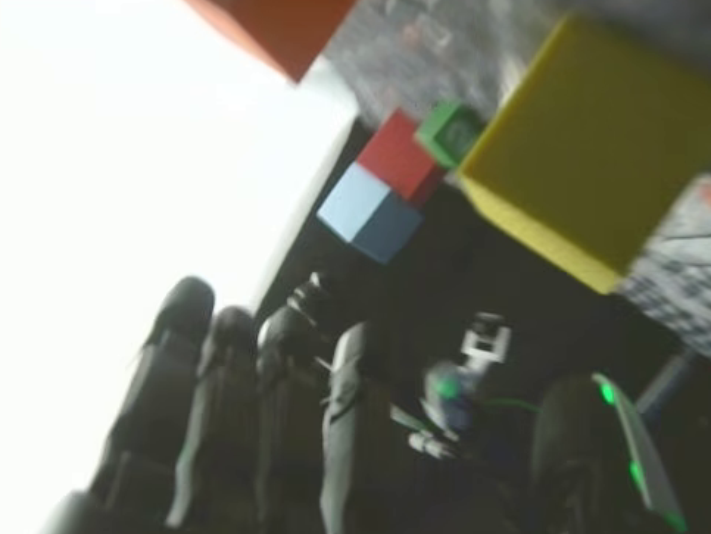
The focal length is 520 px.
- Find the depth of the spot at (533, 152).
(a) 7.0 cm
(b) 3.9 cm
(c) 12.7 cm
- c
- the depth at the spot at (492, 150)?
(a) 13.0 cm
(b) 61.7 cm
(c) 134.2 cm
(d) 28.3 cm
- a
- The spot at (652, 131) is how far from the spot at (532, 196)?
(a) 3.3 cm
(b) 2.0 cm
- a
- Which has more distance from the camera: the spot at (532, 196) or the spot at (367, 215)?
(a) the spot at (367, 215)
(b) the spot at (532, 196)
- a
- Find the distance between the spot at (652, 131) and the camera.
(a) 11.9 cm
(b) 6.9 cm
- a
